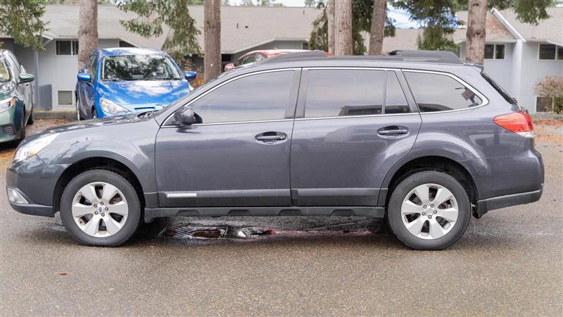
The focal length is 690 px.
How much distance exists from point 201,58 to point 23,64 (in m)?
9.51

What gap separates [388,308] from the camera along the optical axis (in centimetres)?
488

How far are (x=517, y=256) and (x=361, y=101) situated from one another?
1994 millimetres

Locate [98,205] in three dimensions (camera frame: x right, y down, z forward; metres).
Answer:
(-1.69, 0.43, 6.38)

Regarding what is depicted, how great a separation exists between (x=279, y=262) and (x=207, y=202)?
35.2 inches

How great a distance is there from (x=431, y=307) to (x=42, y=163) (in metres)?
3.78

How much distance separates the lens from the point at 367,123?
6293 mm

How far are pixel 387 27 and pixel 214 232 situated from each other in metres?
21.3

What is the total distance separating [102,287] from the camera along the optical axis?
5.29m

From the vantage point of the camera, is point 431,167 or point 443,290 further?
point 431,167

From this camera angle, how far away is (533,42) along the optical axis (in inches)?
1499

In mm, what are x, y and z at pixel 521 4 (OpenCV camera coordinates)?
(7893, -5050, 22578)

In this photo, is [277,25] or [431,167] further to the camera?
[277,25]

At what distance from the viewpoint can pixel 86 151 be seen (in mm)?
6359

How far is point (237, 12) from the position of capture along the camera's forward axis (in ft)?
130

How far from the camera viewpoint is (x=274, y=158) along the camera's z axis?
6277 millimetres

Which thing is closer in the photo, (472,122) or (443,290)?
(443,290)

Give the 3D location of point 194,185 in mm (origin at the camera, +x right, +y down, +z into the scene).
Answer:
(-800, 249, 6328)

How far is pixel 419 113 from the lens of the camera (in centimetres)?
635

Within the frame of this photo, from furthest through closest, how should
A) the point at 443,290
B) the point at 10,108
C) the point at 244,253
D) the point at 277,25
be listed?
the point at 277,25
the point at 10,108
the point at 244,253
the point at 443,290

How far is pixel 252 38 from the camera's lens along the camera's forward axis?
36125mm

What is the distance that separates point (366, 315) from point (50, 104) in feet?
119

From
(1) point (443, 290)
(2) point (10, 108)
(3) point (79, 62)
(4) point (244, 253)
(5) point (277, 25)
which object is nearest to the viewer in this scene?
(1) point (443, 290)
